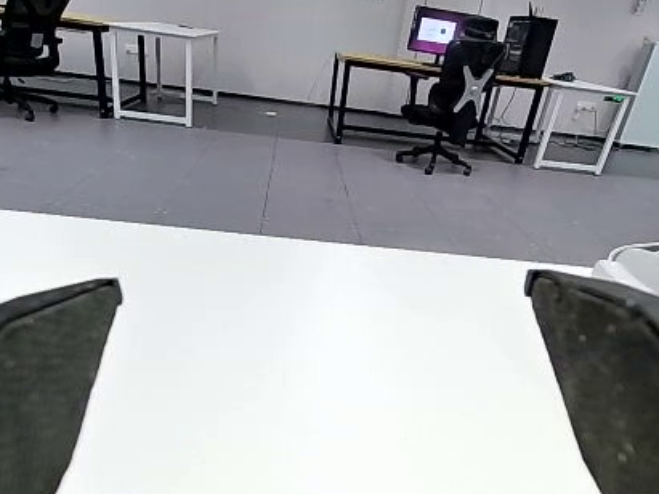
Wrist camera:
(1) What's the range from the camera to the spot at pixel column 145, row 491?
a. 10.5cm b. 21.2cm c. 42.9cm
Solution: b. 21.2cm
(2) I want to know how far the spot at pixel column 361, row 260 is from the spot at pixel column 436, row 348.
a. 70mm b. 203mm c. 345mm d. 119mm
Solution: d. 119mm
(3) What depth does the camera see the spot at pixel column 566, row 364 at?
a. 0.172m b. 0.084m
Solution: b. 0.084m
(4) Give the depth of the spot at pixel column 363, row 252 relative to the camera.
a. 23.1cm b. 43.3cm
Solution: b. 43.3cm
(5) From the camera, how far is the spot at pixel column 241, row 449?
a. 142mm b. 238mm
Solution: b. 238mm
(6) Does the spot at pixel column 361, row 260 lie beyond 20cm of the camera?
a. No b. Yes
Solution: b. Yes
